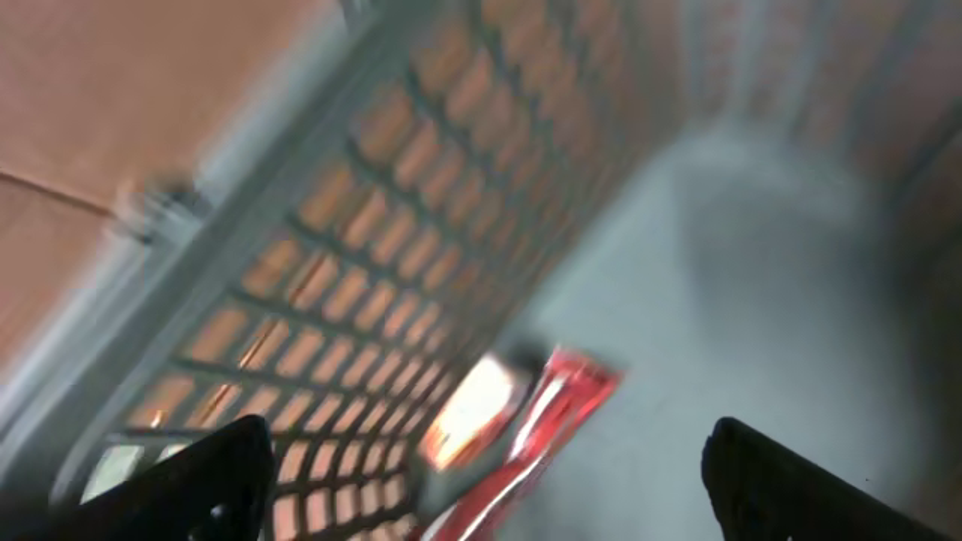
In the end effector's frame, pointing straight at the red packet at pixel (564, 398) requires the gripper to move down.
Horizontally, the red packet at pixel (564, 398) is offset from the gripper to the right.
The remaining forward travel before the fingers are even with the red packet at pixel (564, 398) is 18 cm.
